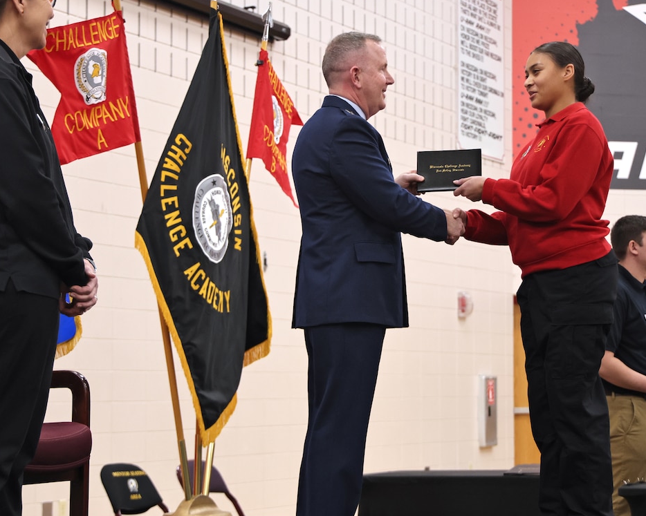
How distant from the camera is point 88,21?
4.66 metres

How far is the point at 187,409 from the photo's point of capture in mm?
6196

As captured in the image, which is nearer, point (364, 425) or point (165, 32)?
point (364, 425)

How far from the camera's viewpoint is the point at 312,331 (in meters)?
3.25

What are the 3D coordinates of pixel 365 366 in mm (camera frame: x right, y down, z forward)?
(125, 319, 3213)

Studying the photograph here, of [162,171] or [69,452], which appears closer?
[69,452]

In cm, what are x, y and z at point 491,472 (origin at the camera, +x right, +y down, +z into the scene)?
(79, 101, 515)

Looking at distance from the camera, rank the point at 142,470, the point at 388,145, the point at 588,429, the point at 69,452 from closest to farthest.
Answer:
the point at 69,452, the point at 588,429, the point at 142,470, the point at 388,145

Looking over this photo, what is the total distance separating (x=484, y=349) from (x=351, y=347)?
632 centimetres

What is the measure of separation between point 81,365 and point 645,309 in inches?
112

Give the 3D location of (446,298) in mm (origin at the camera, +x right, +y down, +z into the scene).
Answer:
(991, 323, 8837)

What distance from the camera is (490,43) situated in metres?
9.71

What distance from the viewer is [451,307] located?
351 inches

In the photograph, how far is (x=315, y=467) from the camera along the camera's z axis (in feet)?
10.4

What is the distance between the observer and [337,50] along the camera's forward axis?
3431mm

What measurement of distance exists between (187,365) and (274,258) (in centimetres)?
269

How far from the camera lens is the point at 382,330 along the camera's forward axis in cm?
325

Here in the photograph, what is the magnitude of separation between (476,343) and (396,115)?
213 centimetres

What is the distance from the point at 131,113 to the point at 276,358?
8.83 ft

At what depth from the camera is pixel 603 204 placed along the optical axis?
3.36m

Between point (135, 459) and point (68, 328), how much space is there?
1.86m

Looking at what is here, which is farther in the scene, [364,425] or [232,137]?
[232,137]

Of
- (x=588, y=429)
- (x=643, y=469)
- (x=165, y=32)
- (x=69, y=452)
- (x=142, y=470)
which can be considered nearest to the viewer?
(x=69, y=452)
